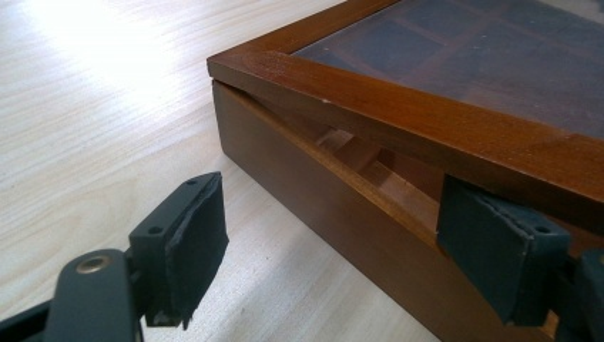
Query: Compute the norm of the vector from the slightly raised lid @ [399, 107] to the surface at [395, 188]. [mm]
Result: approximately 95 millimetres
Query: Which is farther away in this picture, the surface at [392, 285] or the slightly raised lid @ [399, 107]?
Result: the surface at [392, 285]
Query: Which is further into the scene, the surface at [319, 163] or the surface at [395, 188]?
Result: the surface at [395, 188]
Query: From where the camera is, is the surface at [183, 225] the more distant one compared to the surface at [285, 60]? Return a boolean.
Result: false
